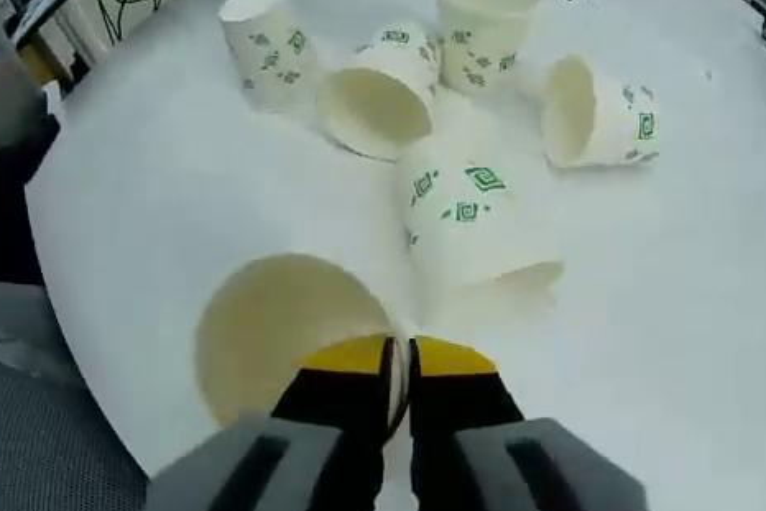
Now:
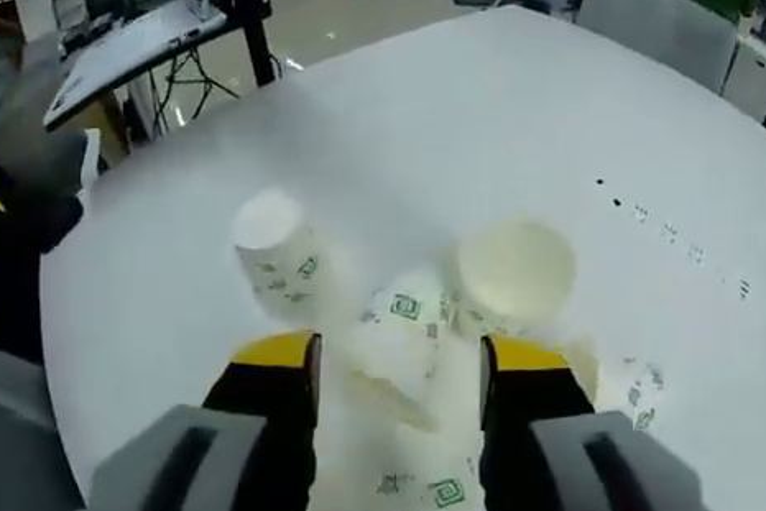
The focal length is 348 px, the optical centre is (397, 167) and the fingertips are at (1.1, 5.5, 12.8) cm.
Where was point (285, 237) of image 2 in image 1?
[272, 5]
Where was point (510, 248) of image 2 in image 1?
out of view
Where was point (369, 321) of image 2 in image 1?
[363, 50]
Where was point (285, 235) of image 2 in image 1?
[272, 4]
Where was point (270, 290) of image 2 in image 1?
[263, 71]
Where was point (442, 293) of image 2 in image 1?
[426, 31]
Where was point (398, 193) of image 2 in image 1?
[364, 1]
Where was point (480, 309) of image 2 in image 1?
[467, 22]
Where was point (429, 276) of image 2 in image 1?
[412, 23]
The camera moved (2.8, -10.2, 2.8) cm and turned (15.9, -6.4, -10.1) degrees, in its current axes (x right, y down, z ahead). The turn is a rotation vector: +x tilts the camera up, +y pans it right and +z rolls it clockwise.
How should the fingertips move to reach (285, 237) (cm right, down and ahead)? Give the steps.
Same point in image 1: (272, 5)
Lens distortion: too large to triangulate
Depth by eye: about 20.7 cm
Right of the camera: about -7.0 cm
Down from the camera: about 4.4 cm
Offset = (right, down, depth) - fingertips = (-7.0, 4.4, 20.7) - (1.1, 5.5, 12.8) = (-8.1, -1.1, 7.9) cm
Between the fingers? no
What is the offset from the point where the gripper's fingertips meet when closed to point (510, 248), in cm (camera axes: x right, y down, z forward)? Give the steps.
Same point in image 1: out of view, so can't triangulate
Depth by eye: about 20.5 cm
Right of the camera: about 7.1 cm
Down from the camera: about 5.1 cm
Offset = (right, down, depth) - fingertips = (7.1, 5.1, 20.5) - (1.1, 5.5, 12.8) = (6.0, -0.4, 7.7) cm
Between the fingers? no
